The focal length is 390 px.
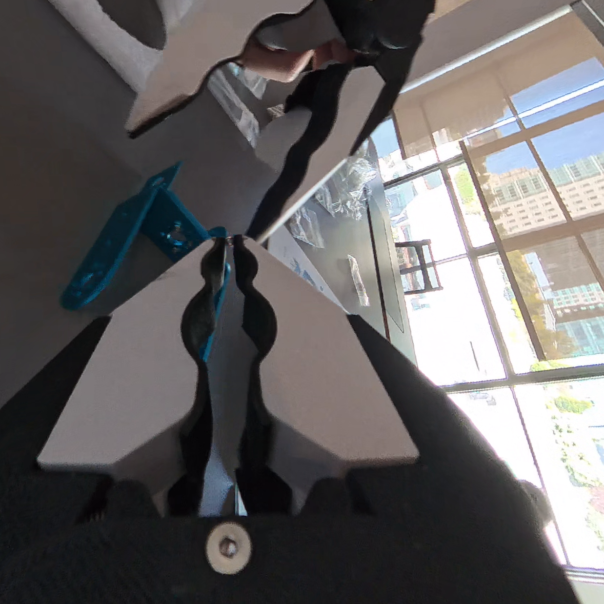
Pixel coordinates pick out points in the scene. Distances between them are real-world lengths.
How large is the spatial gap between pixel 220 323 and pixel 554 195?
4.402 metres

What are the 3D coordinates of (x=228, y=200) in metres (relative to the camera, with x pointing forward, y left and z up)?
(0.261, 0.054, 0.070)

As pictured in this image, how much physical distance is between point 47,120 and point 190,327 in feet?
0.392

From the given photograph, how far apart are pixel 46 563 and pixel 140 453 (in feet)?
0.064

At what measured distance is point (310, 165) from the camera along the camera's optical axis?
18.2 centimetres

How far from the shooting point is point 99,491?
0.058 meters

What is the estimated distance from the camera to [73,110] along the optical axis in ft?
0.500

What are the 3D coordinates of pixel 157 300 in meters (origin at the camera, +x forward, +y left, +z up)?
(0.096, 0.038, 0.001)

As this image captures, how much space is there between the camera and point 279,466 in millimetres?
75

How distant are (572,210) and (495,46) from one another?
7.423 feet

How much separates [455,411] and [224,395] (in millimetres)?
147

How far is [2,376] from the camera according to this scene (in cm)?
10.6

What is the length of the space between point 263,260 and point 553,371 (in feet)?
12.303

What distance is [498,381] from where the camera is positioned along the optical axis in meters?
3.479

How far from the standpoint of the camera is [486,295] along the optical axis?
3834 millimetres

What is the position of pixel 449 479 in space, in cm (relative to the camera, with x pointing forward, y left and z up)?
(6.9, -2.2, -2.7)

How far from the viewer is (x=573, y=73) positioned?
4.191 metres

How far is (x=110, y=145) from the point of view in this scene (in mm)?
169
